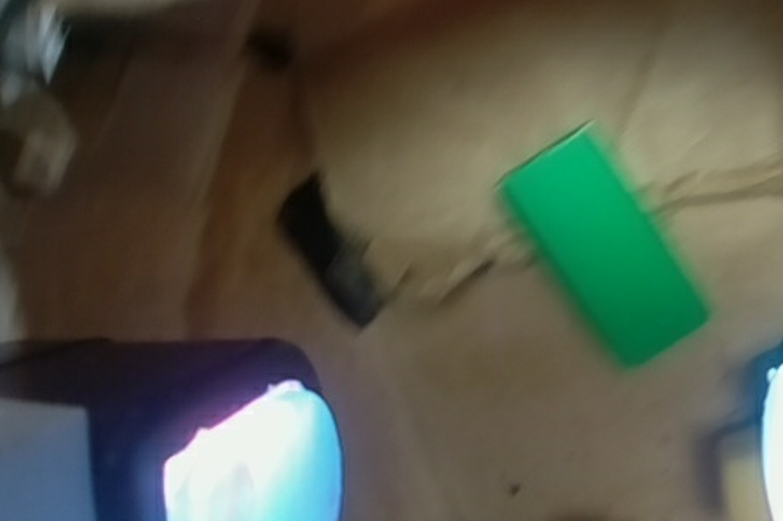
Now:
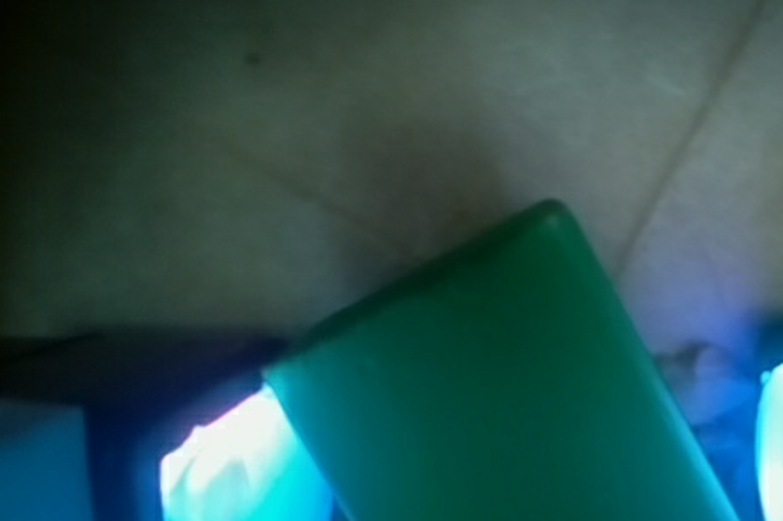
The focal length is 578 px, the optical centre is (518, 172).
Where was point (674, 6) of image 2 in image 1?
[623, 50]
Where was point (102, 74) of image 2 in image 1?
[394, 99]
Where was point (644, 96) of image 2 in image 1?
[615, 86]
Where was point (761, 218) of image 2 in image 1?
[666, 128]
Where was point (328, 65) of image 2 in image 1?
[491, 87]
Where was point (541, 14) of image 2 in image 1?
[572, 59]
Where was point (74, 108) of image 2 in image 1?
[382, 115]
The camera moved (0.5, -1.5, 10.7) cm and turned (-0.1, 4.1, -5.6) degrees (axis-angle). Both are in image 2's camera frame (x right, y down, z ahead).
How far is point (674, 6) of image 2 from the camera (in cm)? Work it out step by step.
In image 1: (623, 50)
Lens distortion: small
Without the rotation = (623, 50) rotated by (0.1, -4.1, 5.6) degrees = (592, 59)
Parallax in x = 592 - 674 = -82 px
Pixels from centre = 592 - 518 = 74 px
Depth = (focal length × move right - pixels from centre × move ahead) / parallax = (578 × 0.5 - 74 × 10.7) / (-82) = (289 - 791.8) / (-82) = -502.8 / (-82) = 6.1 cm
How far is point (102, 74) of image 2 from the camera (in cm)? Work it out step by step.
In image 1: (394, 99)
Lens distortion: too large to triangulate
Depth by eye ≈ 7.2 cm
